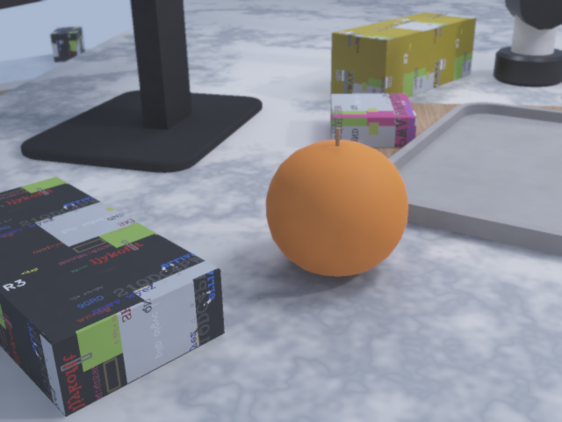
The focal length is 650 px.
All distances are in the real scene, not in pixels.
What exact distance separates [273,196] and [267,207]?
0.010 meters

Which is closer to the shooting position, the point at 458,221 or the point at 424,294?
the point at 424,294

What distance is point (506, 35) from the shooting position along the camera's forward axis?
1.096m

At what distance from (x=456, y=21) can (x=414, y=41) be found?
9.4 centimetres

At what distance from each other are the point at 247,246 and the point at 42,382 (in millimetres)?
164

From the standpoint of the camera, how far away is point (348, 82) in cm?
73.1

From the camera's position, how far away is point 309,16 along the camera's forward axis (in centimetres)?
133.8

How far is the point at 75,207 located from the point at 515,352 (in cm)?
25.4

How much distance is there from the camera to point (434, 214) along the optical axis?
1.425 feet

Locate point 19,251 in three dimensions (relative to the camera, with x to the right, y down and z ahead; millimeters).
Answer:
(-135, 21, 337)

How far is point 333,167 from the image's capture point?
34.8 centimetres

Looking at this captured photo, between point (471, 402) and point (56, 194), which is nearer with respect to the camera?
point (471, 402)

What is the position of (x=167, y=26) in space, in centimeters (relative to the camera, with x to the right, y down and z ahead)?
(-10.3, -16.7, 59.4)

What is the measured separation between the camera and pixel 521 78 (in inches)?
30.55

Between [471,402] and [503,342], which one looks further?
[503,342]

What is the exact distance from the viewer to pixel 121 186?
20.34 inches

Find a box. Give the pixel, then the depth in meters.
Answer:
(373, 119), 0.575 meters

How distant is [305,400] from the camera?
0.943 feet
